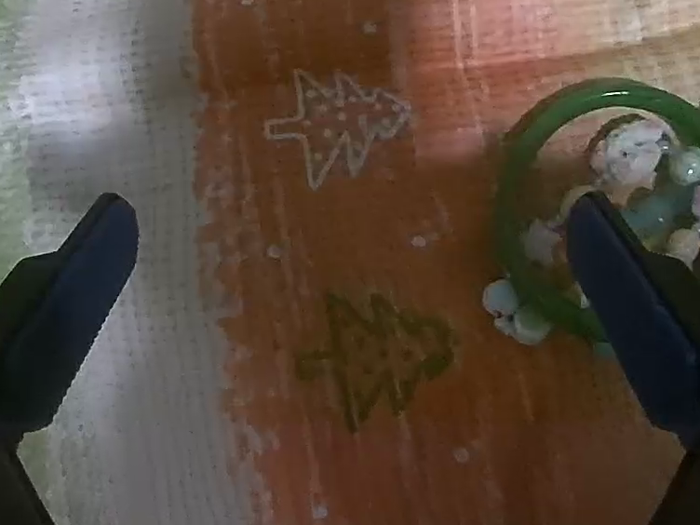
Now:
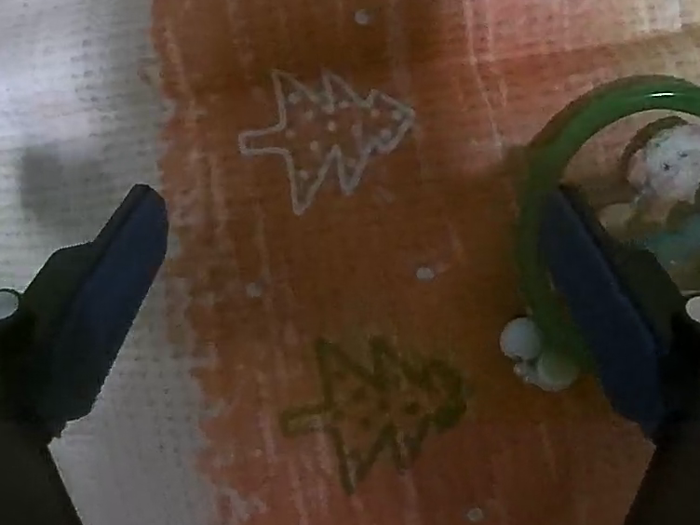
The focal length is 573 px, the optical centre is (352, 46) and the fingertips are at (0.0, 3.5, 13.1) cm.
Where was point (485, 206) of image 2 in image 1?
[468, 184]
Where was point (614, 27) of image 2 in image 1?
[581, 39]
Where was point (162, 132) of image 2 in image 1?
[197, 120]
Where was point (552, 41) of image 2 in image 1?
[527, 50]
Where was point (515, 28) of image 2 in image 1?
[495, 38]
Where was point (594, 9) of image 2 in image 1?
[564, 24]
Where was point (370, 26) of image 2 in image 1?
[375, 35]
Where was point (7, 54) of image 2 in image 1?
[60, 51]
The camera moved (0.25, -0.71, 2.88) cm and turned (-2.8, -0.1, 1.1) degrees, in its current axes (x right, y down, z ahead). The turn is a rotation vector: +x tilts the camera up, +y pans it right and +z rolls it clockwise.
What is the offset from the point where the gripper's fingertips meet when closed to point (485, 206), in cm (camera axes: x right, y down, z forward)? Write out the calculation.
Same point in image 1: (468, 184)
Lens distortion: small
Corrected for the turn = (468, 184) rotated by (2.8, 0.1, -1.1) degrees = (470, 153)
Parallax in y = 153 - 206 = -53 px
Pixels from centre = 153 - 46 = 107 px
Depth = (focal length * move down - pixels from centre * move ahead) / parallax = (573 * (-0.71) - 107 * 2.88) / (-53) = (-406.83 - 308.16) / (-53) = -714.99 / (-53) = 13.5 cm
Right of the camera: about 3.3 cm
Down from the camera: about 4.0 cm
From the fingertips = (right, down, depth) - fingertips = (3.3, 4.0, 13.5) - (0.0, 3.5, 13.1) = (3.3, 0.5, 0.4) cm
Would the fingertips close on that exact spot? maybe
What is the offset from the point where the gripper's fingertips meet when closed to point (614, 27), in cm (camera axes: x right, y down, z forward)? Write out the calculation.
Same point in image 1: (581, 39)
Lens distortion: too large to triangulate
Estimated depth: about 13.6 cm
Right of the camera: about 6.7 cm
Down from the camera: about -0.5 cm
From the fingertips = (right, down, depth) - fingertips = (6.7, -0.5, 13.6) - (0.0, 3.5, 13.1) = (6.7, -4.0, 0.5) cm
Would the fingertips close on that exact spot? no
